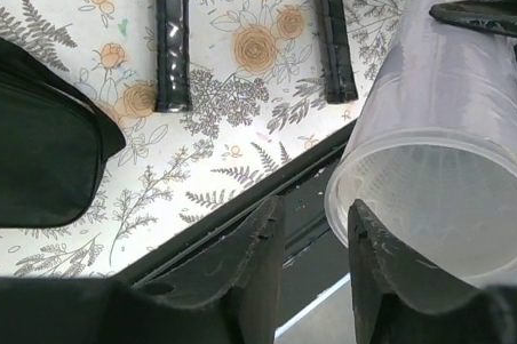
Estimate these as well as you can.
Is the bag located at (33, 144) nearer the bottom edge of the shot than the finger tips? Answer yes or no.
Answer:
No
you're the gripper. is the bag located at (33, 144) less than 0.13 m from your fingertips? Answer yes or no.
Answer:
No
